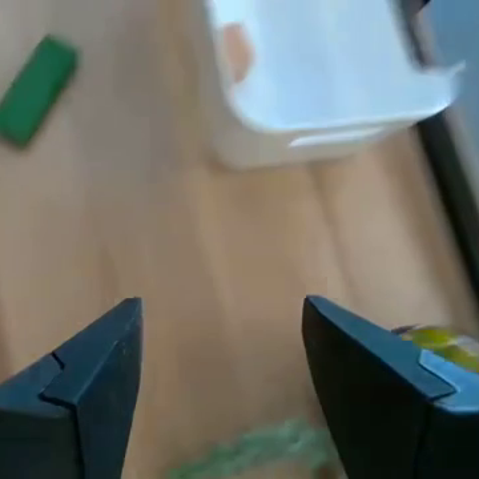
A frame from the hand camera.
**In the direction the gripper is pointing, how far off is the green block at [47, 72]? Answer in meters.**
0.205m.

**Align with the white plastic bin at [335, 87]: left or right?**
Right.

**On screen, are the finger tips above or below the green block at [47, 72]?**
Below.

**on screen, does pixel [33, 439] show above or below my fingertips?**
Below.

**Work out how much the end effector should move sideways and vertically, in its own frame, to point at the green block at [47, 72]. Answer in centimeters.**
Left 10.2cm, then up 5.9cm.

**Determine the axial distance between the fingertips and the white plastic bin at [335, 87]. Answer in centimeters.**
25.8cm.

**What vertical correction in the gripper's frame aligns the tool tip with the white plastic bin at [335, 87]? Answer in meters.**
Up 0.049m.

